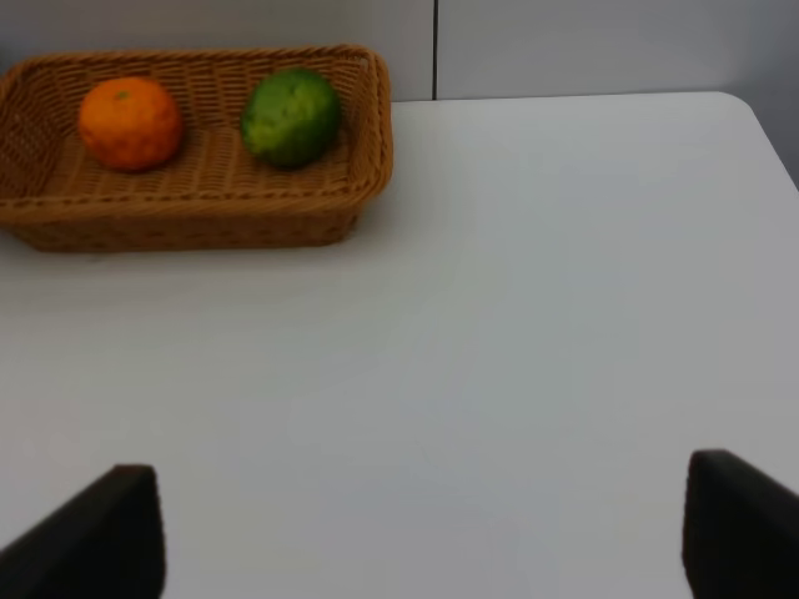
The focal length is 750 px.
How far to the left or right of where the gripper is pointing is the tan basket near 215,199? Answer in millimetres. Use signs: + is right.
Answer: -121
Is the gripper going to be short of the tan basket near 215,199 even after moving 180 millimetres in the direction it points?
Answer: Yes.
